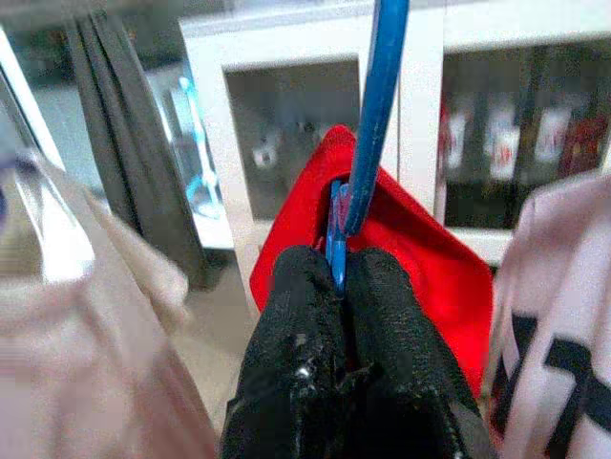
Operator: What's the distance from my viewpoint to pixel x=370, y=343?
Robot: 2.5 inches
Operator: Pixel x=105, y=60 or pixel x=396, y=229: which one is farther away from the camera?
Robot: pixel x=105, y=60
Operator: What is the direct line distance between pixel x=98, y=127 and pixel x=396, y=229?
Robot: 43.5 inches
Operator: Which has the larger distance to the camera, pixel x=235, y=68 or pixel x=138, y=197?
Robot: pixel x=138, y=197
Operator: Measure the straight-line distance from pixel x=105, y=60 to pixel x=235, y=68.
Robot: 21.0 inches
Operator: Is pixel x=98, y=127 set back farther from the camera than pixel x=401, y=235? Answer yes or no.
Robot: yes
